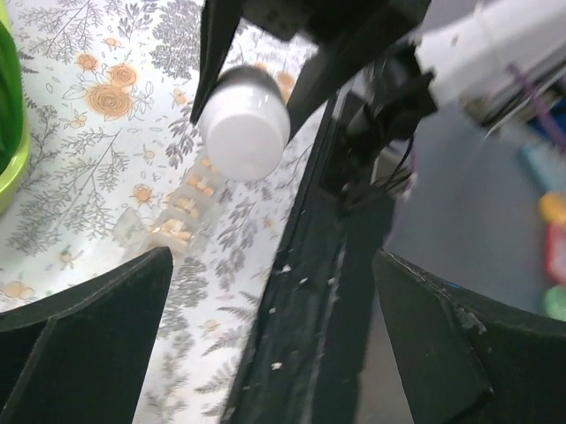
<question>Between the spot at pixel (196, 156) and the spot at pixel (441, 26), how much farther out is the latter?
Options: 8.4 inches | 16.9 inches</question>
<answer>8.4 inches</answer>
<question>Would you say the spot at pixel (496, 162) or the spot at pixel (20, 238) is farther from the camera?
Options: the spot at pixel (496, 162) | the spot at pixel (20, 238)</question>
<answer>the spot at pixel (496, 162)</answer>
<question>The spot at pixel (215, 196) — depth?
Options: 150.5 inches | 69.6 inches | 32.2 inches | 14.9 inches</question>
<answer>14.9 inches</answer>
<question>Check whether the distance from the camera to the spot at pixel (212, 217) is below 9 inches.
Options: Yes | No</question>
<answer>No</answer>
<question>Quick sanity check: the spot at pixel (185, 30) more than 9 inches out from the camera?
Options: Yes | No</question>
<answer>Yes</answer>
